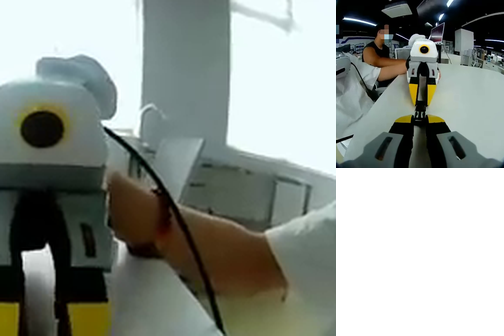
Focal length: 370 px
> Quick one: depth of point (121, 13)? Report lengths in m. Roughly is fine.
The depth is 2.3 meters.
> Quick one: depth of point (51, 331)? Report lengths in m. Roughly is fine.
The depth is 0.2 meters.
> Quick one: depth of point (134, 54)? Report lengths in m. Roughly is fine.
The depth is 2.3 meters.
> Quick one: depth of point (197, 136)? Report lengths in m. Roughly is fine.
The depth is 2.4 meters.
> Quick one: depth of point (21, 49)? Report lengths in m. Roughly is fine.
The depth is 2.1 meters.
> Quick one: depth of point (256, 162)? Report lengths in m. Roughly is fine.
The depth is 2.6 meters.
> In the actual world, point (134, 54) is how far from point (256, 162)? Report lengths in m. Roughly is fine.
That's roughly 1.1 meters.
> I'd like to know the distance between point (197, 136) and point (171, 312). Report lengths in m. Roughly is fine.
approx 2.2 meters
